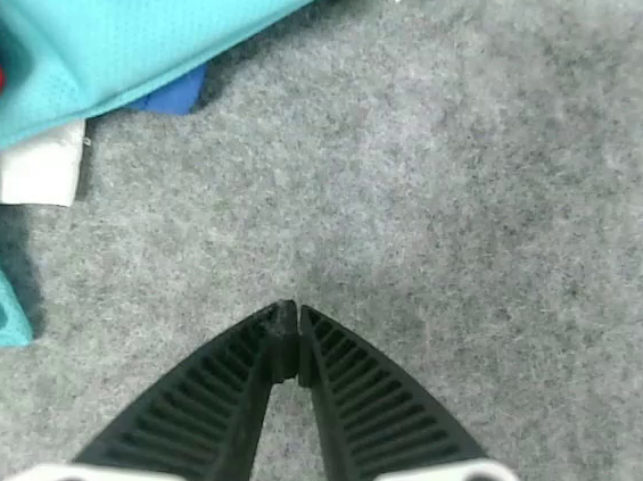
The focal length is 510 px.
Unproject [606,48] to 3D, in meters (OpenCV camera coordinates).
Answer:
(0.081, -0.055, 0.144)

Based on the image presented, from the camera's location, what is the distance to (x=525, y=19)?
14.4cm

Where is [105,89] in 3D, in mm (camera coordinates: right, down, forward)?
(-50, -35, 119)

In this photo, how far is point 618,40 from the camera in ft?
0.472

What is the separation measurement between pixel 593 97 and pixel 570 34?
0.019m

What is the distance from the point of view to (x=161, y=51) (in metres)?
0.115

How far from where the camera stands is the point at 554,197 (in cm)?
14.1

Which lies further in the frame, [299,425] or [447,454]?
[299,425]

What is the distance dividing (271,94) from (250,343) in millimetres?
70

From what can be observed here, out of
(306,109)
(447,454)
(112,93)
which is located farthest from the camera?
(306,109)

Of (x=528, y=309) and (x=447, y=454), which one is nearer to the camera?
(x=447, y=454)

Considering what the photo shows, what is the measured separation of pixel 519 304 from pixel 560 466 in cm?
4.4

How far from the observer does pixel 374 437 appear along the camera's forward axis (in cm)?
8.4

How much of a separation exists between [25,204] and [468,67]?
126 mm

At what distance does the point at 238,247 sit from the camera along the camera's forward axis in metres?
0.138

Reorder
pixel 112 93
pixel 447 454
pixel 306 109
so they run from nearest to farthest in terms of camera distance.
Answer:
pixel 447 454 → pixel 112 93 → pixel 306 109

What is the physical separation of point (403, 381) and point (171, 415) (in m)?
0.041

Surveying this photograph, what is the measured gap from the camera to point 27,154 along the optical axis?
0.139m

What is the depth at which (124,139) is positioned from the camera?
0.458 feet

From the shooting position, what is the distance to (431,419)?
88 millimetres

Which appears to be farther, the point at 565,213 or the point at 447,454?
the point at 565,213

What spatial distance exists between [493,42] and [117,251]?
0.388 ft

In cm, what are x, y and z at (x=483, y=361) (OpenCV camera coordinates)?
(4.3, 3.2, 13.7)
